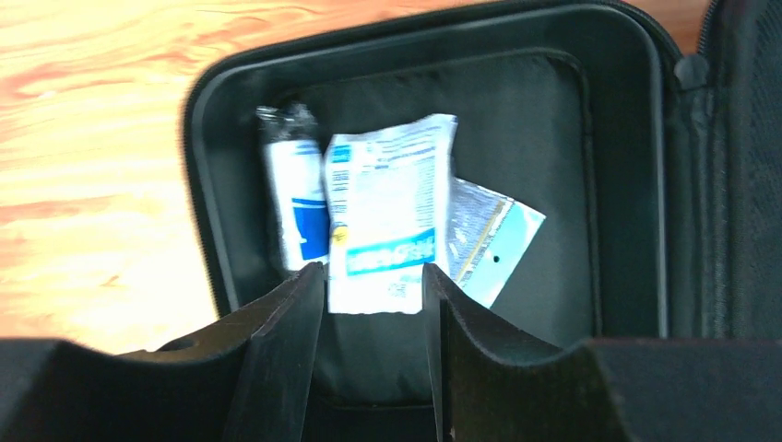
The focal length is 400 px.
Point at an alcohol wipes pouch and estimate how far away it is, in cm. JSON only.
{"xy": [386, 166], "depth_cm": 23.1}
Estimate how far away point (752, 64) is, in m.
0.150
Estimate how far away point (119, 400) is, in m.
0.041
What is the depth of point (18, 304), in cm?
33.6
